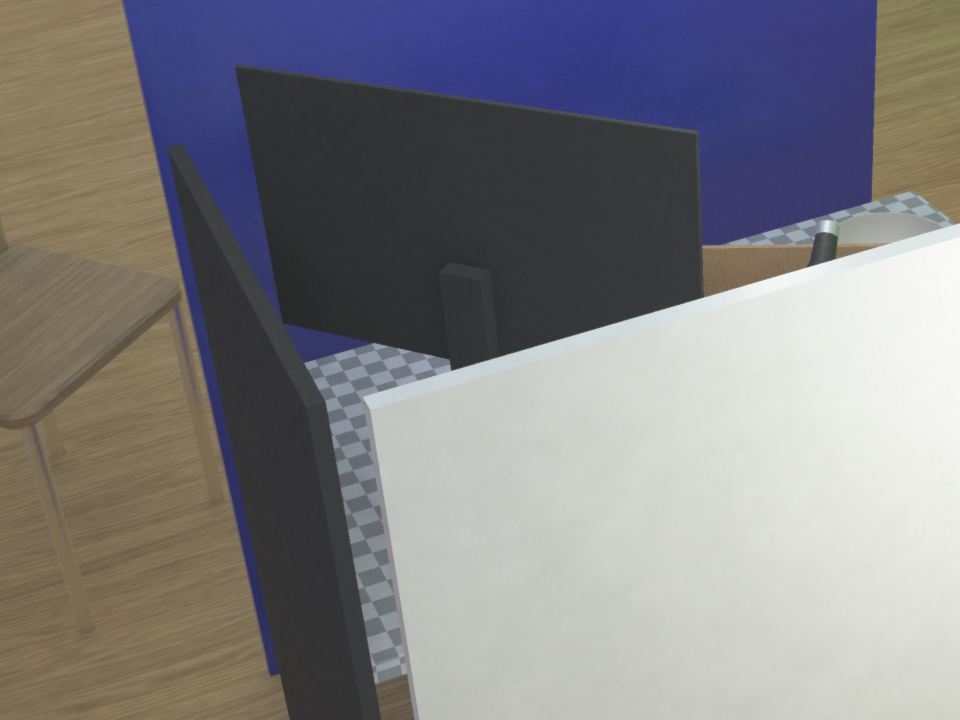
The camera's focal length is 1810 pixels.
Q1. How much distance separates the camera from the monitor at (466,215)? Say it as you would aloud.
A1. two hundred eight centimetres

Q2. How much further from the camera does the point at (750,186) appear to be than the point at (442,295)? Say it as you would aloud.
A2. sixty-six centimetres

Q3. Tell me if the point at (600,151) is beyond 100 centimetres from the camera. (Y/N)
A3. Y

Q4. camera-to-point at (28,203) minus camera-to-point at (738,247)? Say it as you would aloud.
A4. one hundred ninety-nine centimetres

